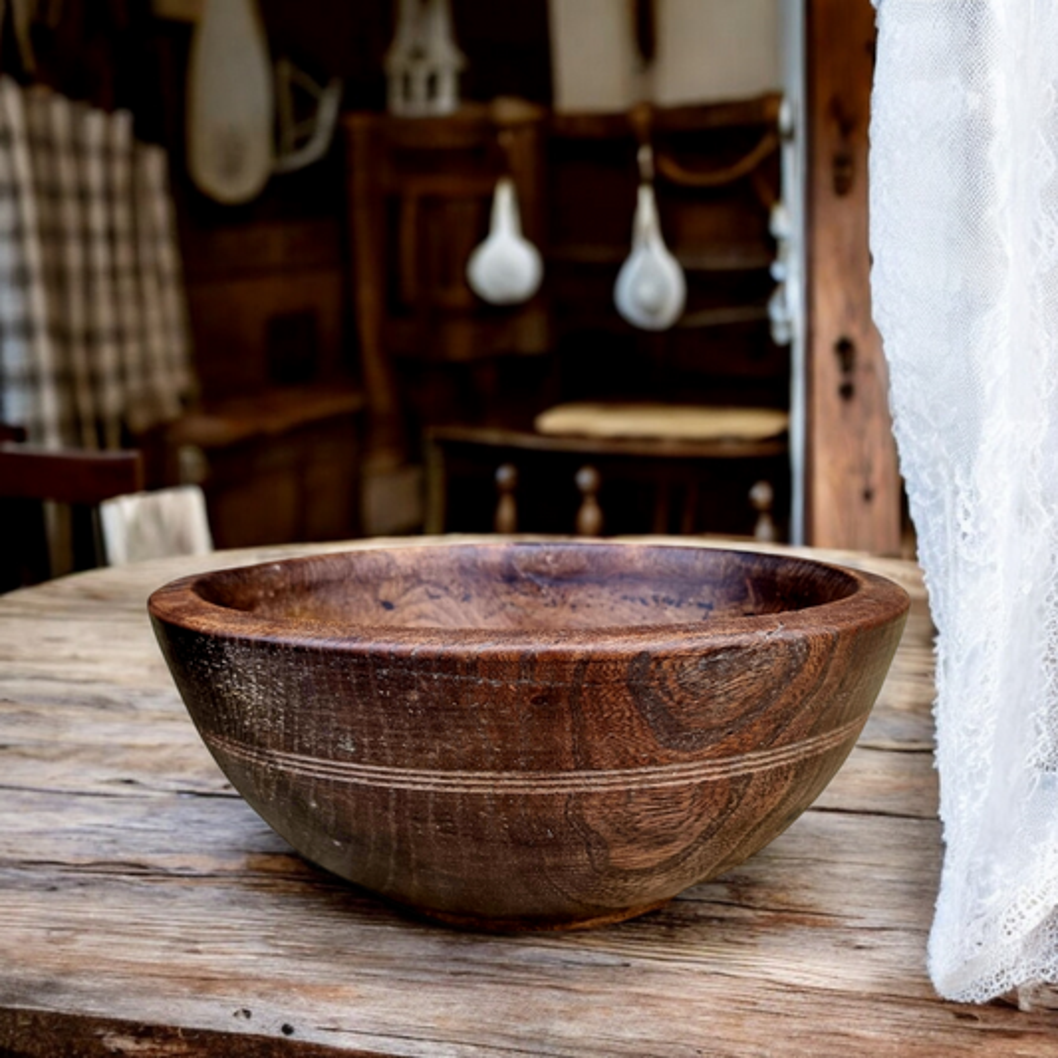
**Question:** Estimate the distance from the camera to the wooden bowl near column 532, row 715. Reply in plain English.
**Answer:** Maybe 784 millimeters.

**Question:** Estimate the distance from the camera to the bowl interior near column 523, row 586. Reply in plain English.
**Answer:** Maybe 925 millimeters.

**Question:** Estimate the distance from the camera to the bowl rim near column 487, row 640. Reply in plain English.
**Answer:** Maybe 785 millimeters.

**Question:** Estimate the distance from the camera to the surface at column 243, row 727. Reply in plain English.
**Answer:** Maybe 807 millimeters.

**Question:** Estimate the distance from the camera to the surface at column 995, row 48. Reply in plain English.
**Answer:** Maybe 809 millimeters.

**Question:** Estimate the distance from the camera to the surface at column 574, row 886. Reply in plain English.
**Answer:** Maybe 807 millimeters.

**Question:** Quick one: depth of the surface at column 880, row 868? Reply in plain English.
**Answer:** 860 millimeters, roughly.

